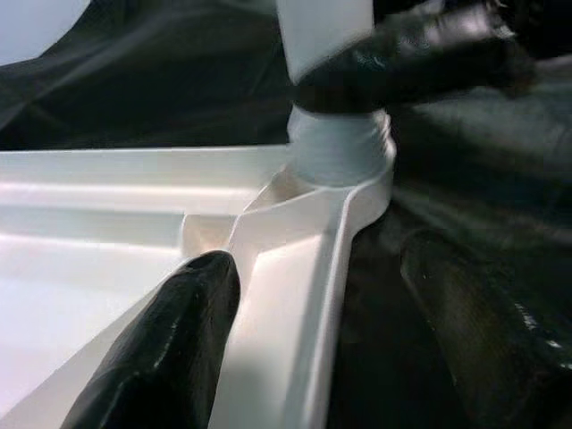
Of the spot at pixel [121, 273] and the spot at pixel [516, 354], which is a longer way from the camera? Answer in a sentence.
The spot at pixel [121, 273] is deeper.
I need to know if the spot at pixel [12, 295] is closer than 0.1 metres to the camera.
No
what is distance between the spot at pixel [352, 282] and the spot at pixel [369, 212]
In meters, please. Answer in a sentence.
My estimate is 0.041 metres.
